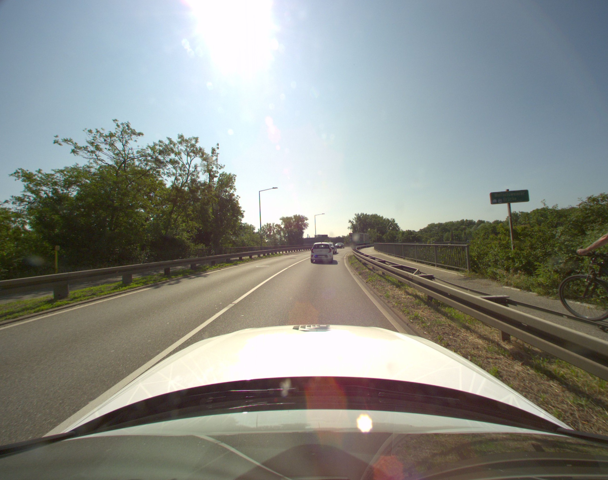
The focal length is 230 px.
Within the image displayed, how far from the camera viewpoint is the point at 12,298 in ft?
21.0

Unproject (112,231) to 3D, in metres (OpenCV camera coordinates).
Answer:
(-10.32, -0.37, 11.96)

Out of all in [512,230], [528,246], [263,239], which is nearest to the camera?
[528,246]

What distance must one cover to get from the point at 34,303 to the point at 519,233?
12.8m

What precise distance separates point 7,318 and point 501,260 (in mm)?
11576

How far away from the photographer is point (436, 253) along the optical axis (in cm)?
1015

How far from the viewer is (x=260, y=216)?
3059cm

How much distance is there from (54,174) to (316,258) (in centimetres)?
1500

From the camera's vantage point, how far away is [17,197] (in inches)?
383

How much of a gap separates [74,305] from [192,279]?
389 centimetres

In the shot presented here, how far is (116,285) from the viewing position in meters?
7.45

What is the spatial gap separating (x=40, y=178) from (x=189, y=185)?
23.5 feet

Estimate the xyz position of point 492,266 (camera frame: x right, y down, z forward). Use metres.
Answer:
(5.37, 0.80, 6.61)

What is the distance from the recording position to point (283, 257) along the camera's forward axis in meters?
21.6

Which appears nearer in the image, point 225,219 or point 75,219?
point 75,219

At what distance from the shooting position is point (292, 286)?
7554 millimetres

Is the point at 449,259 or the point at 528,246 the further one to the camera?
the point at 449,259

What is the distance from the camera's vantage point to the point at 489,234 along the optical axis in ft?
24.3

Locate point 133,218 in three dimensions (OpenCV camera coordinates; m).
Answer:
(-10.01, -1.12, 13.04)

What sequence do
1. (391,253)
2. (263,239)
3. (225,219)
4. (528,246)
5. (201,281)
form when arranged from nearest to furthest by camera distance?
1. (528,246)
2. (201,281)
3. (391,253)
4. (225,219)
5. (263,239)

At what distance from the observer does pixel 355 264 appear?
12953 millimetres

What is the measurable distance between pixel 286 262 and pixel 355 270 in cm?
657
